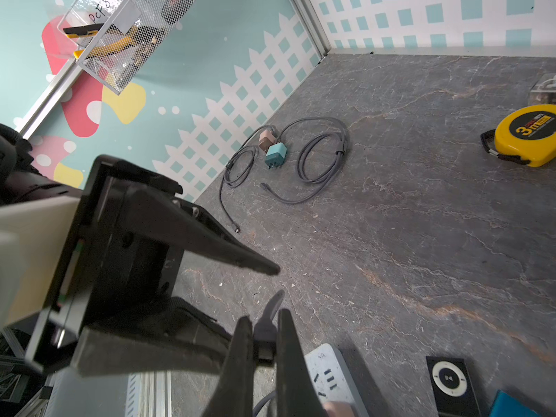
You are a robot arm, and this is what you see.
Question: For someone facing the camera, would it be right to tell them the yellow tape measure located at (524, 148) is on their right compared to the power strip located at (332, 379)?
Answer: no

Question: Would you be wrong to say the yellow tape measure located at (524, 148) is in neither the centre nor the right of the picture?
Answer: yes

